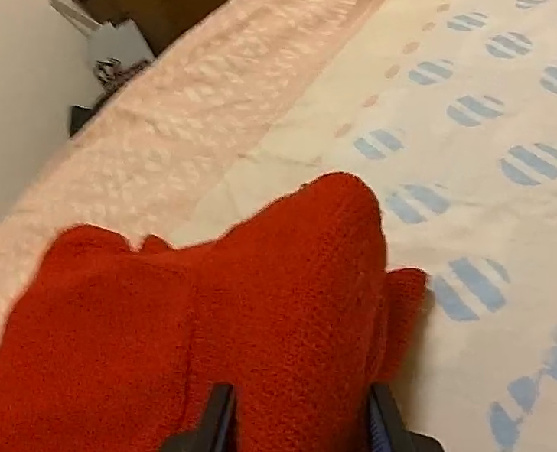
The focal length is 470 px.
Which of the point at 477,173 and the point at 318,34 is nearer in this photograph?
the point at 477,173

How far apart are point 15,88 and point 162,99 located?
5.574ft

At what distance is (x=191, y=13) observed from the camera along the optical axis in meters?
1.608

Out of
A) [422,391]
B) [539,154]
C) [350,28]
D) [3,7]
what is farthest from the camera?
[3,7]

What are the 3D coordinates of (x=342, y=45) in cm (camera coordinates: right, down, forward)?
(4.8, -14.1, 34.4)

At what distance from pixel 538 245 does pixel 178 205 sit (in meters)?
0.209

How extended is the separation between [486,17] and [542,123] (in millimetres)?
133

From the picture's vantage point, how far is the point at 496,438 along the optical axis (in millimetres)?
116

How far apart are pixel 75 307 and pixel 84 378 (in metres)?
0.035

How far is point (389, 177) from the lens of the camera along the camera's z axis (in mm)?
219

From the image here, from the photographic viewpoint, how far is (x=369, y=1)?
1.237 ft

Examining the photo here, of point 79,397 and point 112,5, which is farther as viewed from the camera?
point 112,5

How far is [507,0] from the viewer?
0.288m

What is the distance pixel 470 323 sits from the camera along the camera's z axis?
0.483 ft

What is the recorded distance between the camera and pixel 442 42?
0.285m

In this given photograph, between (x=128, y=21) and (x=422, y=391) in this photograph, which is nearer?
(x=422, y=391)

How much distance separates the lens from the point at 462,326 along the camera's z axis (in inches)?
5.82

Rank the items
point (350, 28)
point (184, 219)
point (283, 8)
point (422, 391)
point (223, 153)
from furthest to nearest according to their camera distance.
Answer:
1. point (283, 8)
2. point (350, 28)
3. point (223, 153)
4. point (184, 219)
5. point (422, 391)

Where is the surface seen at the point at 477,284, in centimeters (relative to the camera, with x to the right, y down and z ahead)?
(7.1, 2.0, 15.6)

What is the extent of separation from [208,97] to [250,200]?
6.26 inches

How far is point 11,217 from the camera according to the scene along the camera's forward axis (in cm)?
44.9

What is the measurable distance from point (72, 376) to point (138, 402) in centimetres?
3.7

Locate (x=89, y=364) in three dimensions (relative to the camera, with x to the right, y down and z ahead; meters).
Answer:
(-0.068, 0.048, 0.153)
